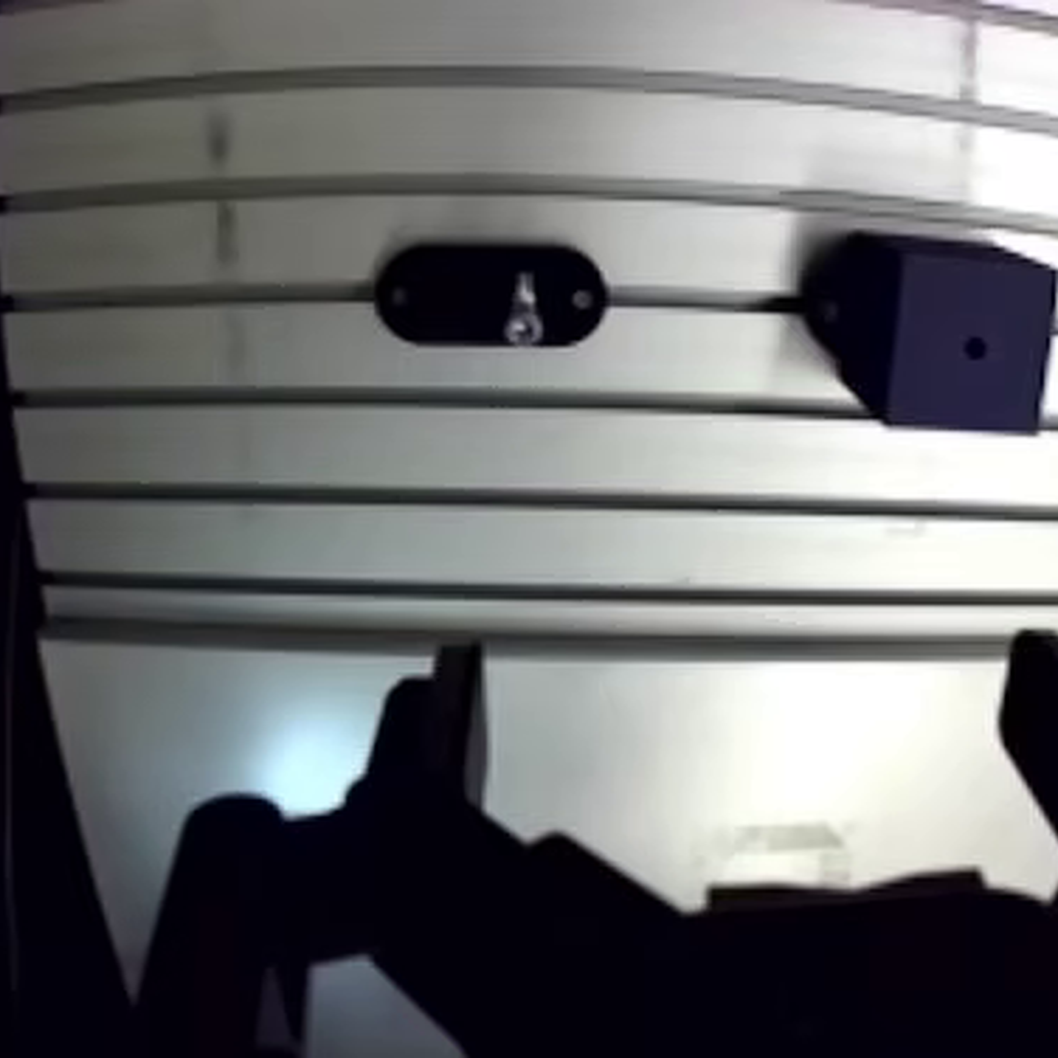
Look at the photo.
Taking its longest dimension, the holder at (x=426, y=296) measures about 0.107 meters.
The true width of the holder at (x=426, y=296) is 0.046 meters.
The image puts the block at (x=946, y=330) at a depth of 0.425 meters.
